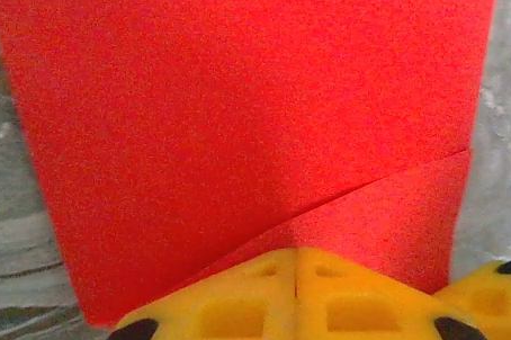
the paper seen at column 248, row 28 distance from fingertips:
5 cm.
